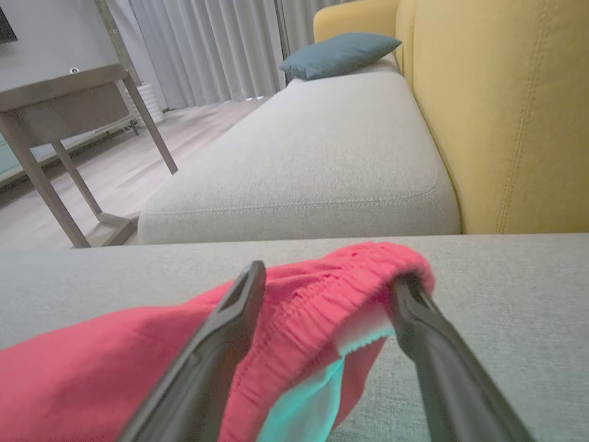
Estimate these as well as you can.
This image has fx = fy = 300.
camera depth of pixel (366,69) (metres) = 1.437
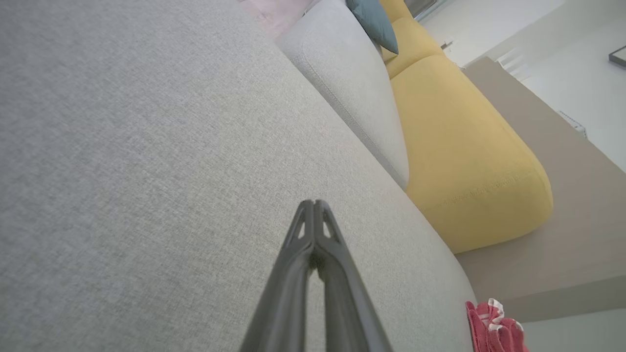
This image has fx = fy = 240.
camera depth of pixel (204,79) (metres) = 0.212
